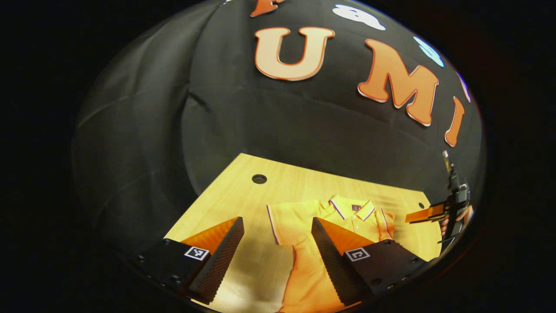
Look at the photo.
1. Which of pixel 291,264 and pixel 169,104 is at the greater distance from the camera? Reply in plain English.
Pixel 169,104 is the more distant one.
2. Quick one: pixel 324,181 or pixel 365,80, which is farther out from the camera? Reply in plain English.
The more distant is pixel 324,181.
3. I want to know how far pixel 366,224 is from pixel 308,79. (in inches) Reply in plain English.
22.9 inches or so.
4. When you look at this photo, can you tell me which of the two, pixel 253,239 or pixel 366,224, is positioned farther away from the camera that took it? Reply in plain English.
It would be pixel 366,224.
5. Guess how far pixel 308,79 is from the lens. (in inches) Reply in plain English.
15.6 inches, roughly.
